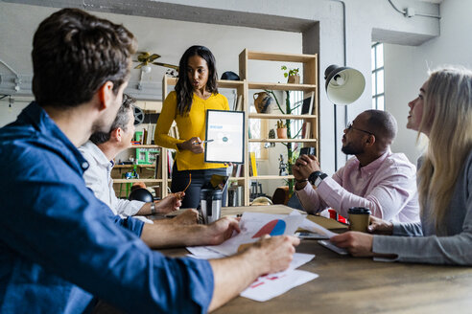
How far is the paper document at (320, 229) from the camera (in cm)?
119.6
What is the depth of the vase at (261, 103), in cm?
446.1
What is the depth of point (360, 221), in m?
1.199
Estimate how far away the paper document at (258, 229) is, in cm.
109.3
